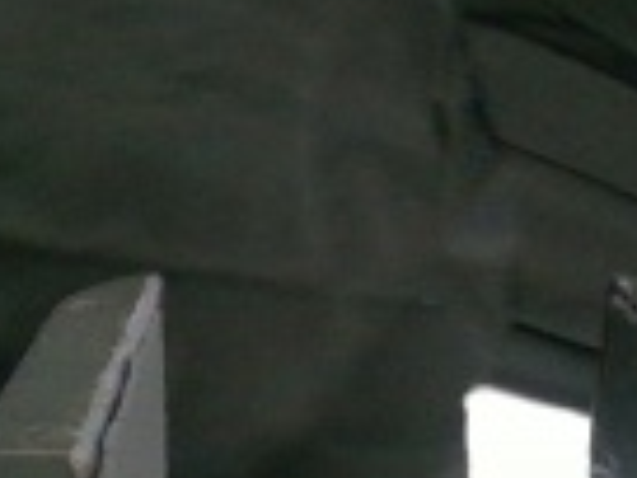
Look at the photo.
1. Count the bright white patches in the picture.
One
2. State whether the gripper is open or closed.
Open
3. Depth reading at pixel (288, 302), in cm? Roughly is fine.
14
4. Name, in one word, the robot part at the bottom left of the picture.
Finger
